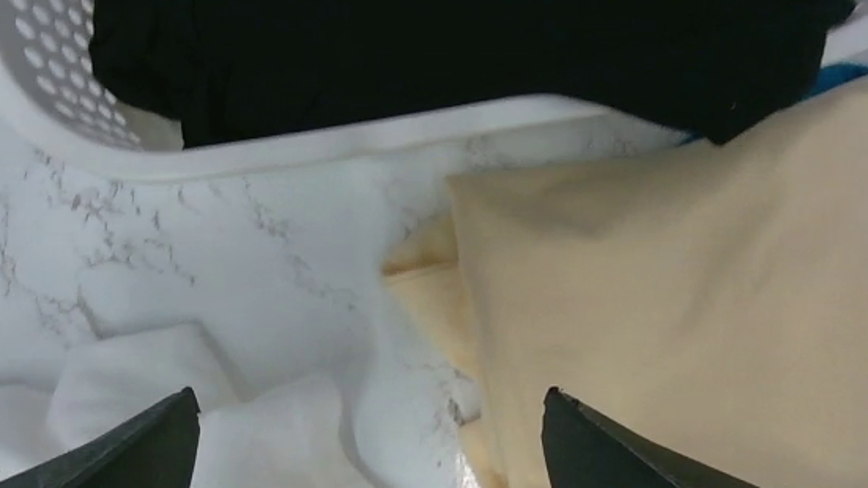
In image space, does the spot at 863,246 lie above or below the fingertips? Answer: Above
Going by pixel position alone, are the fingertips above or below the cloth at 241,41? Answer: Below
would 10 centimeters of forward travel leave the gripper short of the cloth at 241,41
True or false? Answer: True
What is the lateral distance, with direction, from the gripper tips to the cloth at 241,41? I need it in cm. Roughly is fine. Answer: Left 5 centimeters
